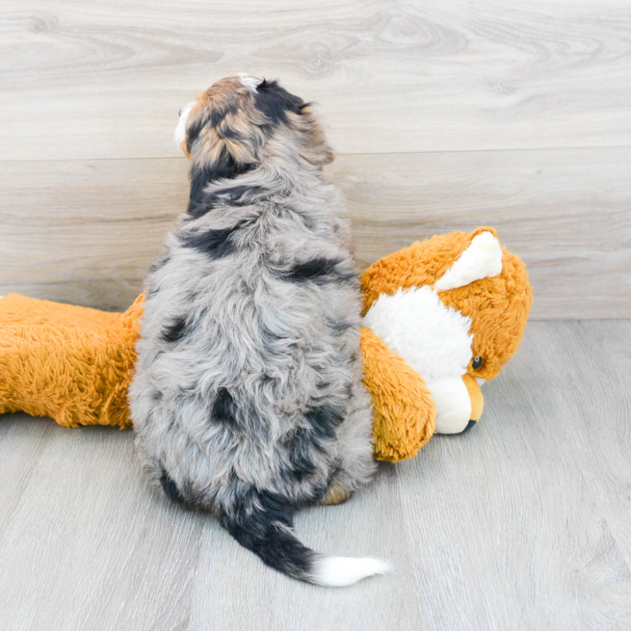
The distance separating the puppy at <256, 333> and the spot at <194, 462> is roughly 4.2 inches.
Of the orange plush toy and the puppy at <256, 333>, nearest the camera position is the puppy.
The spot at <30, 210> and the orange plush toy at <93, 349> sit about 8.6 inches from each other.
